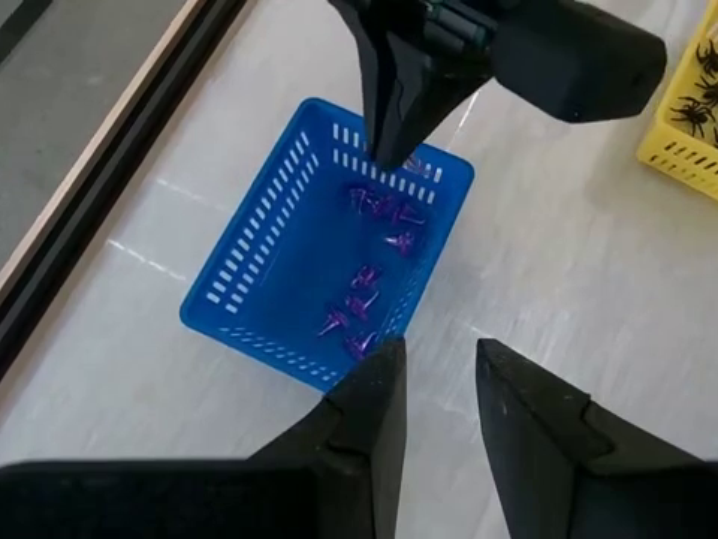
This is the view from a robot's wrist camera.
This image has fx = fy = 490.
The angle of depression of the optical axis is 75°.
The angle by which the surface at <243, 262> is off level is 81°.
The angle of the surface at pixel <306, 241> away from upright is 85°.
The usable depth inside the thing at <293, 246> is 5.5 centimeters.
